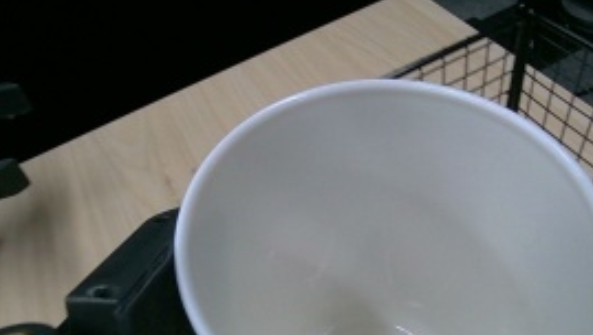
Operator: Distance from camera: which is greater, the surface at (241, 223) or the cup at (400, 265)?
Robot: I think the cup at (400, 265).
